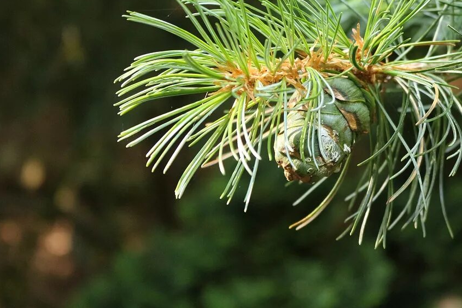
1. What does the immature cone at (325, 134) measure across in cm?
about 3.5 cm
2. Work out how far the immature cone at (325, 134) is from the camera's viewpoint. Give it in cm.
about 40.9 cm
3. How much does the immature cone at (325, 134) measure along its longest side in cm?
about 5.2 cm
